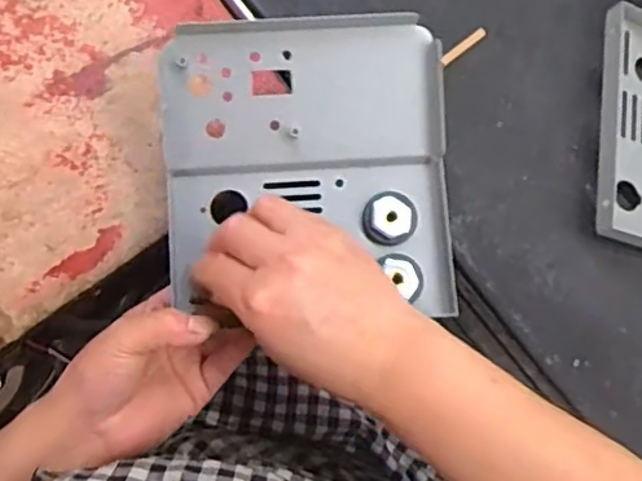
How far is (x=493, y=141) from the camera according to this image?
1.553 feet

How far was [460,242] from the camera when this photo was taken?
0.455 meters

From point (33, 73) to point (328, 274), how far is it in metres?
0.257

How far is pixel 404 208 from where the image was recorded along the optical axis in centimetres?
42.0

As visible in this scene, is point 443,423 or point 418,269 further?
point 418,269

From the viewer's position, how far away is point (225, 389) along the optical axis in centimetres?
53.8

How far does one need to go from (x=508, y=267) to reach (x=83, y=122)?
11.19 inches

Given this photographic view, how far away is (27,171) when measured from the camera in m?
0.452

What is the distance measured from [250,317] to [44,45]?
25.2 centimetres

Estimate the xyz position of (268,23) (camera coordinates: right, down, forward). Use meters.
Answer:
(-0.030, -0.123, 0.408)

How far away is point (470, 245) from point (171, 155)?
19.1 centimetres

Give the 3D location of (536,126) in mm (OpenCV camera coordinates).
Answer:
(141, -75, 481)

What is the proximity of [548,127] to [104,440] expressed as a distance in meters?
0.334

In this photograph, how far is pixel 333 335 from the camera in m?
0.342

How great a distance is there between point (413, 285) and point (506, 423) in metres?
0.105

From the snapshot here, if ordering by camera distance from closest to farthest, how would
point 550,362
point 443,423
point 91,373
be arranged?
point 443,423, point 91,373, point 550,362

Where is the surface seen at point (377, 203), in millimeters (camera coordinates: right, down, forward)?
(32, -21, 415)

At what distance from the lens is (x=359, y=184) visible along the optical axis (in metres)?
0.426

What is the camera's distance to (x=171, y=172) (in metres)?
0.413

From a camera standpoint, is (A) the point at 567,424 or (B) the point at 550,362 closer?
(A) the point at 567,424

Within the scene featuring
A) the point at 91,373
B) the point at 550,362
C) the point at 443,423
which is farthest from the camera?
the point at 550,362

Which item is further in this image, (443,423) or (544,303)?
(544,303)

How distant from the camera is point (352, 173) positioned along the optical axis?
0.427 m
